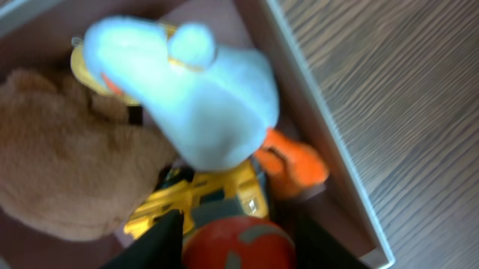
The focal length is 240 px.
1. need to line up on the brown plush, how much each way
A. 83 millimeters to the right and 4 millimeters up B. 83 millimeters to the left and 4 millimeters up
B.
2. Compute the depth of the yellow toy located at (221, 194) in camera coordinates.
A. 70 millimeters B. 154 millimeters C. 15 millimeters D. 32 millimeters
B.
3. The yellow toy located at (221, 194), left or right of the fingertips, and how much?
12 millimeters to the left
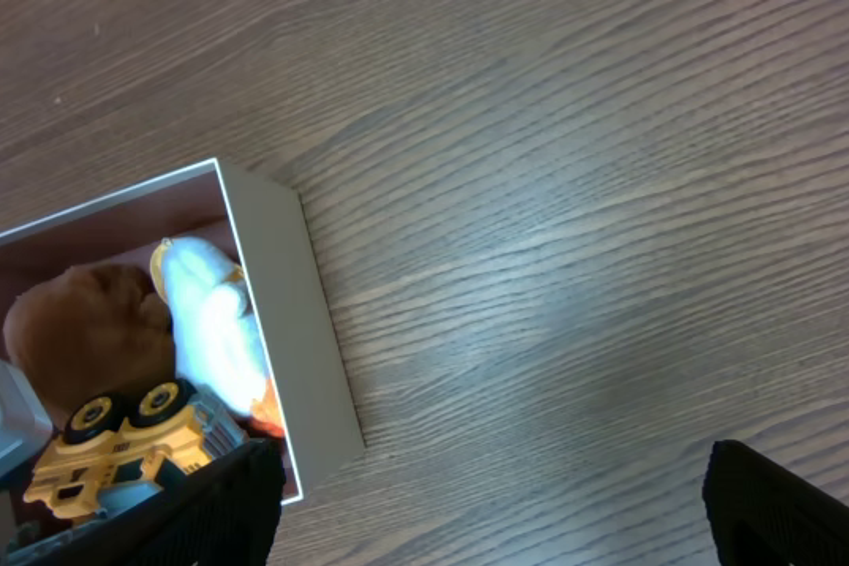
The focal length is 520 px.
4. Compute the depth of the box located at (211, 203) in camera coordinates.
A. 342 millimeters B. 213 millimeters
A.
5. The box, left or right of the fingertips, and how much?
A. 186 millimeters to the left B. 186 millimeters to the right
A.
